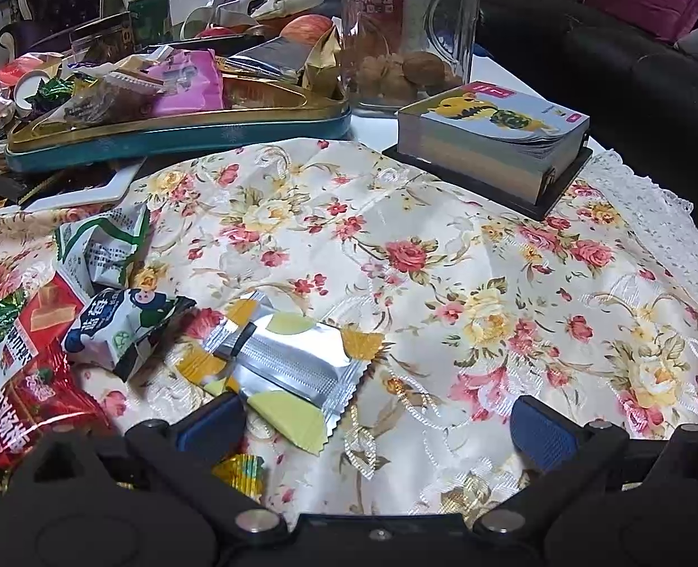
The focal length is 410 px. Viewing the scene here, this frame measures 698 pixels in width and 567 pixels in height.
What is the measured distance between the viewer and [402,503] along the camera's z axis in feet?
0.406

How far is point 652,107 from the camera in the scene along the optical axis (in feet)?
1.719

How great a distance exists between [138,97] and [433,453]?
0.963ft

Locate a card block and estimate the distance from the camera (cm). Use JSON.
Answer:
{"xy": [491, 144], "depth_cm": 24.3}

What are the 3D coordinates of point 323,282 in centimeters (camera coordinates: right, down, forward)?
(-1.2, -0.1, 20.2)

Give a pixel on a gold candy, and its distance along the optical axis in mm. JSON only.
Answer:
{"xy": [241, 472], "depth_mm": 128}

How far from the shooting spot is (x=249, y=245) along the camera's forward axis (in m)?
0.222

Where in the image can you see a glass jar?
(410, 21)

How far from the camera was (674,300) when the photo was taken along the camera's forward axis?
169 millimetres

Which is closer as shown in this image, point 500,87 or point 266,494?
point 266,494

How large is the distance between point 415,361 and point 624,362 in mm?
97

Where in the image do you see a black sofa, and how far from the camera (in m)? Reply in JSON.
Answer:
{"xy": [654, 88], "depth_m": 0.512}

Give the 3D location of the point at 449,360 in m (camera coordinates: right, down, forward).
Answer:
(0.041, 0.032, 0.166)

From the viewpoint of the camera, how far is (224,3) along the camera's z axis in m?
0.534

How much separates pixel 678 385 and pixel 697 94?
0.600 m

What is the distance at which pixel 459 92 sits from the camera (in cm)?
31.6

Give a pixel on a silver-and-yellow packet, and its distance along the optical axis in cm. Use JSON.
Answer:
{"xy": [289, 363], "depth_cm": 16.1}

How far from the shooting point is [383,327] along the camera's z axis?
180 millimetres

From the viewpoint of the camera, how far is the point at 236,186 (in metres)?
0.250

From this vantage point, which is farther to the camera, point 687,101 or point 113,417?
point 687,101

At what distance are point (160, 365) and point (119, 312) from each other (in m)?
0.029

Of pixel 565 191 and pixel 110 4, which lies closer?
pixel 565 191
